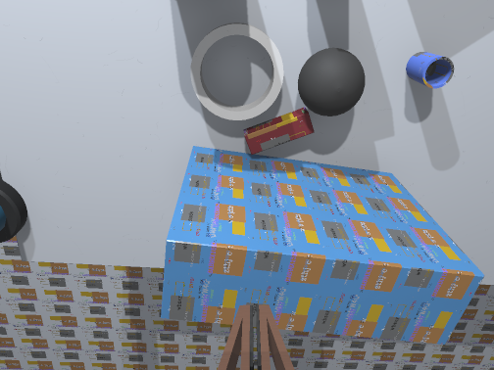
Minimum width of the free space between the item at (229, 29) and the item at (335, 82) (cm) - 1.6 cm
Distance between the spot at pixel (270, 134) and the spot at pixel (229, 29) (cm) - 11.4 cm
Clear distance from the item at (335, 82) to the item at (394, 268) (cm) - 6.7 cm
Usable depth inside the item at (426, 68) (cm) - 3.7 cm
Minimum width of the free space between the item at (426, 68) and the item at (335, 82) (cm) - 5.6 cm
